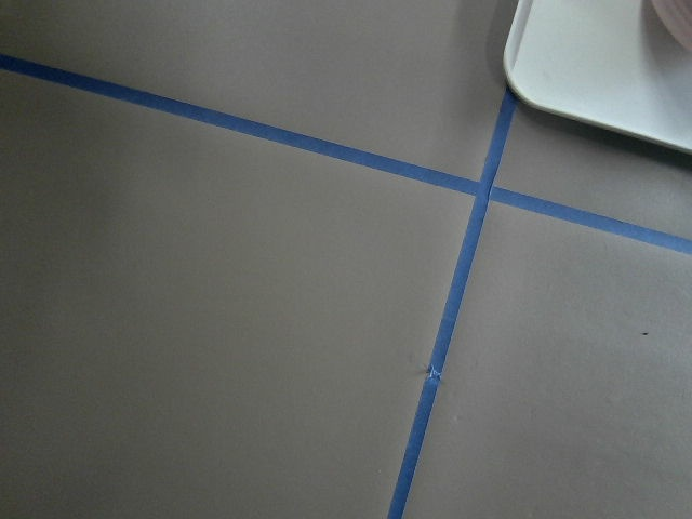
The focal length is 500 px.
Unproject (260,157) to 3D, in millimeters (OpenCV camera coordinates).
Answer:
(-61, -74, 356)

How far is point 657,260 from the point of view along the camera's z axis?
0.354 m

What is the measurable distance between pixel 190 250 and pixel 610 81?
317 mm

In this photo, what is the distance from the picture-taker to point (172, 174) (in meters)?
0.356

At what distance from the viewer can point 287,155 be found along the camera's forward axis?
1.166ft

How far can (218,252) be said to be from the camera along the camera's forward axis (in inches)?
14.07

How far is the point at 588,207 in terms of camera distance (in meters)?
0.354

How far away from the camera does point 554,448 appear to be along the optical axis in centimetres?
35.8

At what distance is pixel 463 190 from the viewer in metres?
0.355

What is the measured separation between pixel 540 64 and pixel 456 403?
24.5cm

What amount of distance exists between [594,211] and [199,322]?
0.954 ft

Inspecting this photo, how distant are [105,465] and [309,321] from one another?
0.181 meters

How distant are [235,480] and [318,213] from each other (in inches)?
7.91

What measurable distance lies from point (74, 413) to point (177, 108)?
0.231 m

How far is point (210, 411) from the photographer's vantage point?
360 millimetres

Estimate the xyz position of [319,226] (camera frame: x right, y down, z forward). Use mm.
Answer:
(-19, -25, 356)

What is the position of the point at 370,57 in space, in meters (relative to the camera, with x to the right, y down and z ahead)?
(0.017, -0.144, 0.353)

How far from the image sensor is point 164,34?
1.162 feet
